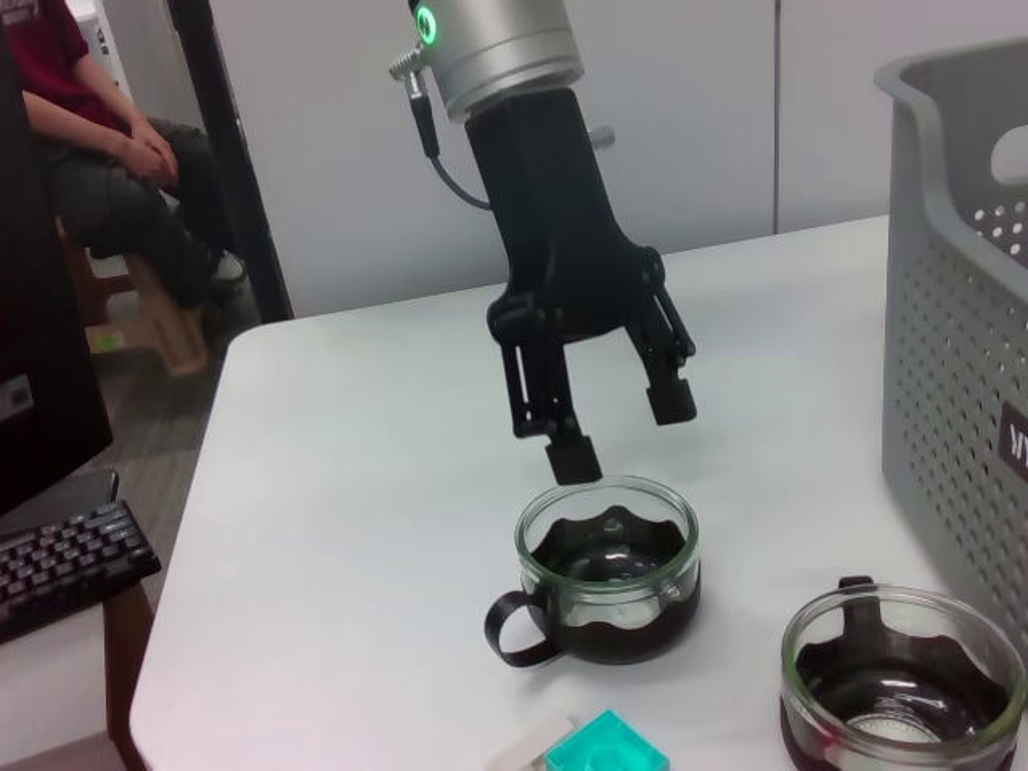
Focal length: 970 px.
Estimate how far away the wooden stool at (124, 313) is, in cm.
217.0
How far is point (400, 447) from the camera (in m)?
0.55
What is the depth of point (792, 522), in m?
0.45
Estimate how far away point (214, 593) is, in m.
0.46
